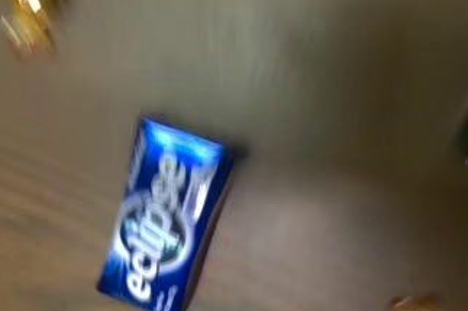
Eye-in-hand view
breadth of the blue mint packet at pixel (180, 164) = 3.6cm
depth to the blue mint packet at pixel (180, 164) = 17.4cm
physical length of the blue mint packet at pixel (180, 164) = 7.3cm
